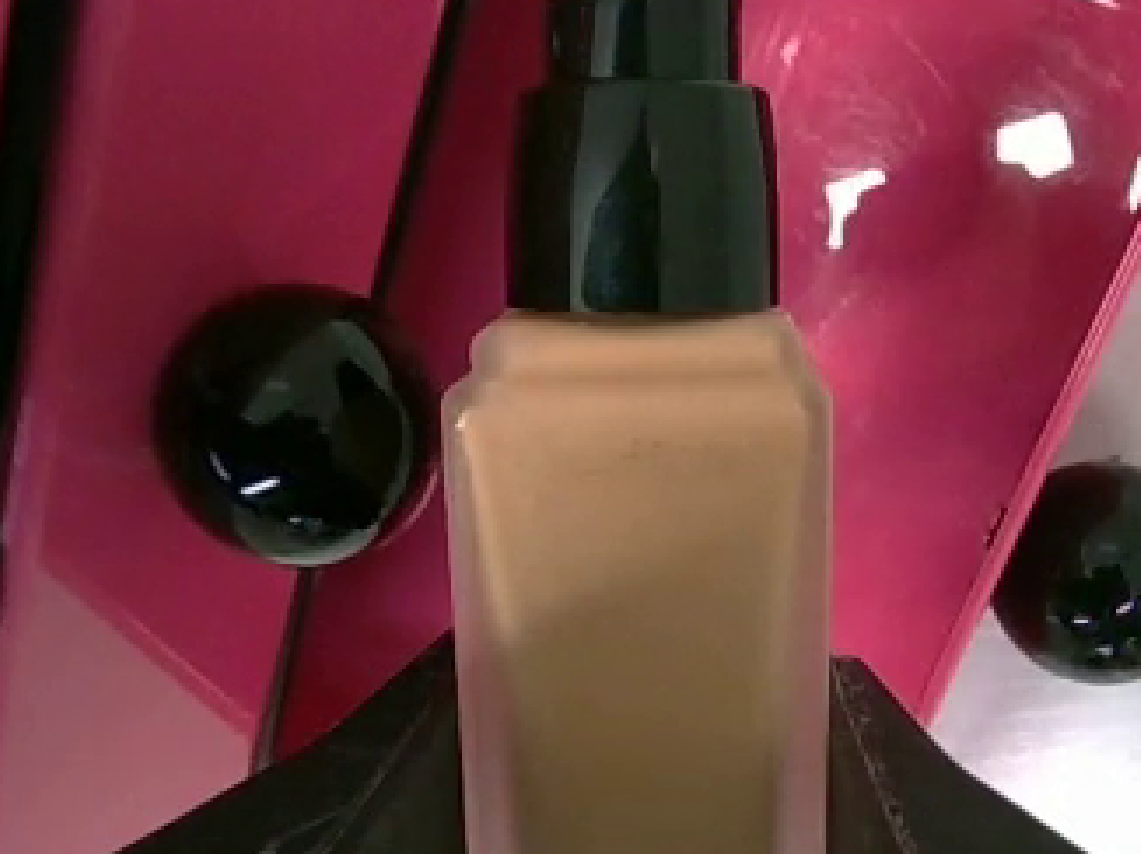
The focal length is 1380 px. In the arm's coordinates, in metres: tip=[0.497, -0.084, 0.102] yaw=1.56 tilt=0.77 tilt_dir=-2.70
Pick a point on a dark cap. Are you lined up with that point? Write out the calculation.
Dark cap: at (645, 159)
Spot straight below the gripper: (861, 534)
Offset right in the picture ≈ 0.011 m, after correcting for the viewing angle (in raw pixels, the point is left of the landing spot)
Offset up in the picture ≈ 0.052 m
Picture right, in the arm's axes = (cos(yaw), sin(yaw)) = (cos(1.56), sin(1.56)) = (0.011, 1.000)
Picture up, in the arm's axes = (-sin(yaw), cos(yaw)) = (-1.000, 0.011)
Move = offset right * picture right + offset up * picture up = 0.011 * (0.011, 1.000) + 0.052 * (-1.000, 0.011) = (-0.052, 0.012) m
Target = tip + move = (0.497, -0.084) + (-0.052, 0.012) = (0.445, -0.072) m
Distance to move = sqrt((-0.052)^2 + 0.012^2) = 0.053 m
Lined up (within 0.02 m)? 0.053 >= 0.02, so no
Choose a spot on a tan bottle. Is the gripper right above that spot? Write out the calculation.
Tan bottle: at (635, 418)
Spot straight below the gripper: (861, 534)
Offset right in the picture ≈ 0.013 m, after correcting for the viewing angle (in raw pixels, the point is left of the landing spot)
Offset up in the picture ≈ 0.032 m
Picture right, in the arm's axes = (cos(yaw), sin(yaw)) = (cos(1.56), sin(1.56)) = (0.011, 1.000)
Picture up, in the arm's axes = (-sin(yaw), cos(yaw)) = (-1.000, 0.011)
Move = offset right * picture right + offset up * picture up = 0.013 * (0.011, 1.000) + 0.032 * (-1.000, 0.011) = (-0.032, 0.013) m
Target = tip + move = (0.497, -0.084) + (-0.032, 0.013) = (0.465, -0.071) m
Distance to move = sqrt((-0.032)^2 + 0.013^2) = 0.035 m
Lined up (within 0.02 m)? 0.035 >= 0.02, so no
